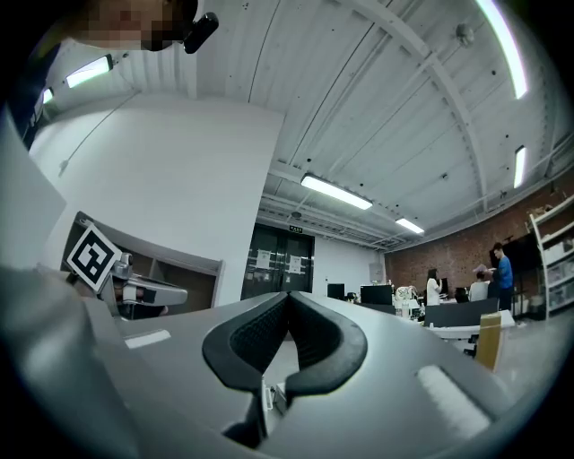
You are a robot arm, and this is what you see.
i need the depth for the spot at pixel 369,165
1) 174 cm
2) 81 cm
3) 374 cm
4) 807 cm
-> 1)
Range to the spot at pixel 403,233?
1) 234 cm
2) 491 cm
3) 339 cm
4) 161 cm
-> 3)
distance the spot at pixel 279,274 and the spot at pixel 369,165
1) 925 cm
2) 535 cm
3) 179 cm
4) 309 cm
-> 4)
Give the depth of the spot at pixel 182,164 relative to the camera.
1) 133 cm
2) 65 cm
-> 2)
